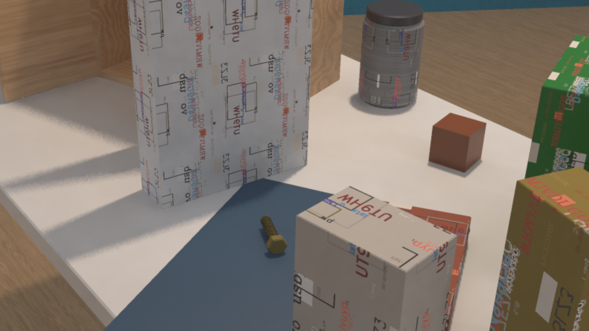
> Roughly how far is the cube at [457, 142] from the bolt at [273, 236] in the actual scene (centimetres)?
29.6
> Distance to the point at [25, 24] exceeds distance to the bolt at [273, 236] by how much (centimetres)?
29.7
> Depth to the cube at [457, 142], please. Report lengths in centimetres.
98.5
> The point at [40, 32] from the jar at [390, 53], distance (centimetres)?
50.5
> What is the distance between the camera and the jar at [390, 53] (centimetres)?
111.5
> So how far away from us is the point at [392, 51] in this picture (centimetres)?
111.3
